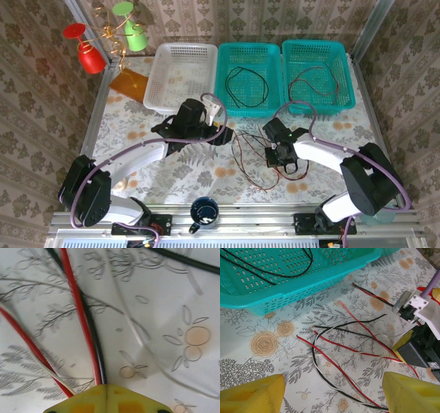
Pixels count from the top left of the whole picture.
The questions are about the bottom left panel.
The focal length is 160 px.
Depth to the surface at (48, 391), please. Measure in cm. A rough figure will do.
10 centimetres
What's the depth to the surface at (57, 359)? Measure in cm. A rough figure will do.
9 centimetres
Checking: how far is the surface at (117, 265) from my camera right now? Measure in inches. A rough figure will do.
3 inches
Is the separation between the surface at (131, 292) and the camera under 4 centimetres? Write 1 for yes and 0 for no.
0
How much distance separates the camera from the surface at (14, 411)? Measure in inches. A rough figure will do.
4 inches
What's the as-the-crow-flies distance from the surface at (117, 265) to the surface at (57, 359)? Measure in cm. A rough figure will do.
6 centimetres
